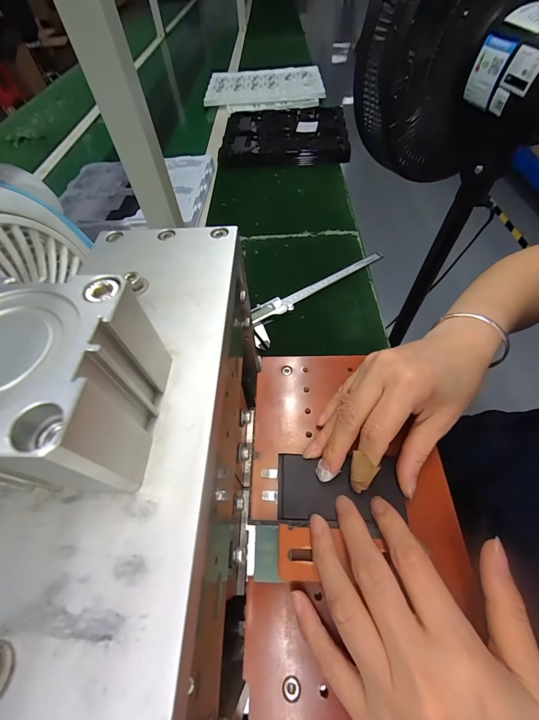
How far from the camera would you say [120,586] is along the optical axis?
7.8cm

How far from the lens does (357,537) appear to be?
170 mm

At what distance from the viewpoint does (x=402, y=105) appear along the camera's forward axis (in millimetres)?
483

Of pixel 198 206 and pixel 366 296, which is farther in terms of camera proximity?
pixel 198 206

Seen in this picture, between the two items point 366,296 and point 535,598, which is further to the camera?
point 366,296

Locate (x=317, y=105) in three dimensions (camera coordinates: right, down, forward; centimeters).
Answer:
(14.5, -77.1, 90.3)

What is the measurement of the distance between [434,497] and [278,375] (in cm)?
14.9

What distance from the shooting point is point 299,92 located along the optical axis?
3.070 feet

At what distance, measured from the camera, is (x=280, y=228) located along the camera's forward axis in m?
0.64

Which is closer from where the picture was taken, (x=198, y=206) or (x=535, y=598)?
(x=535, y=598)

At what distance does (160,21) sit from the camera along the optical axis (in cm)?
159.3

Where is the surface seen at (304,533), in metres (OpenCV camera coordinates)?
(0.022, 0.109, 0.188)

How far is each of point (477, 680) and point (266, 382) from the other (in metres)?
0.20

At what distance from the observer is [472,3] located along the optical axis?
1.342 ft

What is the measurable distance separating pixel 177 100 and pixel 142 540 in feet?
8.05

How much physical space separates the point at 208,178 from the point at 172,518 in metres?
0.73

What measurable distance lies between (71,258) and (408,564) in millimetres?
388

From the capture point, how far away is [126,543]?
0.274 ft

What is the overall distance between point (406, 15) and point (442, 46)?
0.08 meters

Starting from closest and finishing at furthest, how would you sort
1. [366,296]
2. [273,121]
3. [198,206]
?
1. [366,296]
2. [198,206]
3. [273,121]

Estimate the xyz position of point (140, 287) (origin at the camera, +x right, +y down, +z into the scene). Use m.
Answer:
(-0.062, -0.035, 0.142)

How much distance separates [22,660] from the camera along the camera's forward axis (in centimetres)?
7.1

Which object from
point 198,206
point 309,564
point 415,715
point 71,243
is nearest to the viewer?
point 415,715
